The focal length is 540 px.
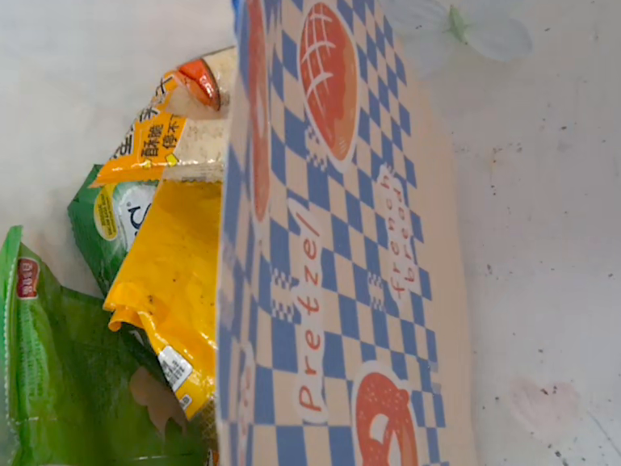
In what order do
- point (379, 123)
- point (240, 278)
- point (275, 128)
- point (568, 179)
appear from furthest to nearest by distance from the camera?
point (568, 179)
point (379, 123)
point (275, 128)
point (240, 278)

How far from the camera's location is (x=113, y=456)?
262 millimetres

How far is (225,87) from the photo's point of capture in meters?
0.262

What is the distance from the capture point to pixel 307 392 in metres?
0.125

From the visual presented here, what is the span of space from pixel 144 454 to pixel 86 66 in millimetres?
191

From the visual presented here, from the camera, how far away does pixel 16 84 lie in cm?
25.5

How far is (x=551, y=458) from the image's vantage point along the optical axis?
1.009 ft

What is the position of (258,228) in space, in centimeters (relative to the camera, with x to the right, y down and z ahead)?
(-1.2, 0.0, 11.3)

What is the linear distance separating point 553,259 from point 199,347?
0.235 m

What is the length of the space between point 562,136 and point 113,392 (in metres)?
0.310

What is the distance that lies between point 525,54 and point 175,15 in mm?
257

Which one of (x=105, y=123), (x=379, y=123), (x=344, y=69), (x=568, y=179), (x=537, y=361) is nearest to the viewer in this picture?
(x=344, y=69)

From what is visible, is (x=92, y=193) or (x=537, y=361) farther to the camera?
(x=537, y=361)

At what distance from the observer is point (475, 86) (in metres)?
0.398

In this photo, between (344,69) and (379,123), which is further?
(379,123)

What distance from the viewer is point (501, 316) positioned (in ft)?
1.116

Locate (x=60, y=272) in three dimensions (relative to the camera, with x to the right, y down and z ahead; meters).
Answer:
(-0.139, 0.021, 0.282)

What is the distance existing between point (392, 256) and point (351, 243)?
0.141 ft

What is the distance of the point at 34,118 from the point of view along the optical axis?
271 millimetres

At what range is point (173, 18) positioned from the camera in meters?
0.238

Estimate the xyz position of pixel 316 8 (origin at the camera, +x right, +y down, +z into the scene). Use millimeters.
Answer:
(0, -58, 161)

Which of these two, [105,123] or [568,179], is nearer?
[105,123]
